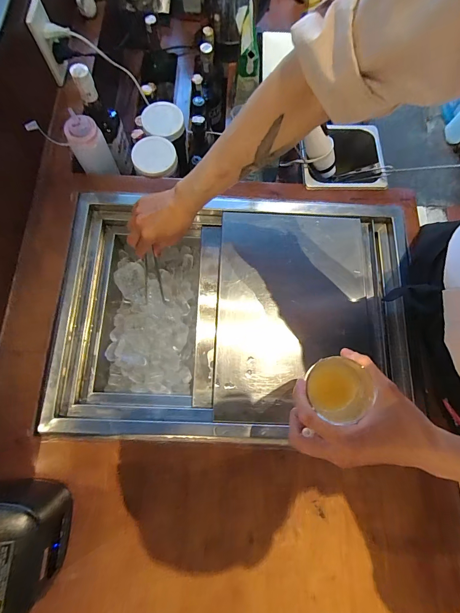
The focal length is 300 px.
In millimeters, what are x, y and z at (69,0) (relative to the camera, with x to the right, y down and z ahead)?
(-337, -644, 641)

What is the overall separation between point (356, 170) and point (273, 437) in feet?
1.85

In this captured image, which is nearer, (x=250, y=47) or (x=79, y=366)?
(x=79, y=366)

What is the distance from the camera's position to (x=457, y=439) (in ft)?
0.96

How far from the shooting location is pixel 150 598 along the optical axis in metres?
0.43

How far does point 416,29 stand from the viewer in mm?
209

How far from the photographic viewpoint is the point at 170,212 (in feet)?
1.56

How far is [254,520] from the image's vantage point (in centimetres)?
46.7

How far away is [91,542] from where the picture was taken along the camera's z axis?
0.46m

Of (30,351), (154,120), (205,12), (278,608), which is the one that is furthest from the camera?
(205,12)

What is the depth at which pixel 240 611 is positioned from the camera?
1.441 feet

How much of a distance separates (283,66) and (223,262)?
315 millimetres

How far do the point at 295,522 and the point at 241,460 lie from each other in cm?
11.6

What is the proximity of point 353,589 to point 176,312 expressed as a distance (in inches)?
20.92

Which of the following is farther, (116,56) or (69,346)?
(116,56)

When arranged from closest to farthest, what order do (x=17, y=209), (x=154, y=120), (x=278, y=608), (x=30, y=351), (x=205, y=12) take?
(x=278, y=608) < (x=30, y=351) < (x=154, y=120) < (x=17, y=209) < (x=205, y=12)

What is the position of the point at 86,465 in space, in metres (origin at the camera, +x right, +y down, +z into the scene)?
(-0.227, 0.252, 0.484)

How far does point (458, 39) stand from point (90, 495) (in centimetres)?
66.3

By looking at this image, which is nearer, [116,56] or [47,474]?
[47,474]

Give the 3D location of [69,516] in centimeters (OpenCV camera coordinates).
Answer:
(-23.3, 30.4, 44.2)

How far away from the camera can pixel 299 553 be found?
18.02 inches

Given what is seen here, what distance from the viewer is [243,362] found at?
0.52 metres

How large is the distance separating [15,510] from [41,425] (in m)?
0.13
